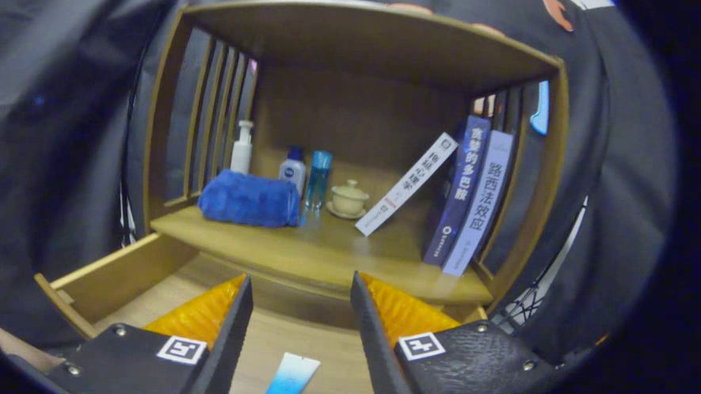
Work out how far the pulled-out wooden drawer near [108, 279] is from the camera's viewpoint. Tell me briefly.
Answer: That's 8.4 inches.
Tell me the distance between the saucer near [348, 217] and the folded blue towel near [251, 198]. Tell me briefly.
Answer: Around 8.4 inches, point to point.
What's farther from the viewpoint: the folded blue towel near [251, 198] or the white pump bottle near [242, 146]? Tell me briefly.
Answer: I think the white pump bottle.
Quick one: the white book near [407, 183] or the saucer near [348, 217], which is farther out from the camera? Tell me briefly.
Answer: I'd go with the saucer.
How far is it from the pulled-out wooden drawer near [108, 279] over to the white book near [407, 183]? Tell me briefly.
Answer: Estimated: 19.6 inches.
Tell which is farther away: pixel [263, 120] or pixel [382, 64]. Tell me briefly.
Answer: Pixel [263, 120] is further away.
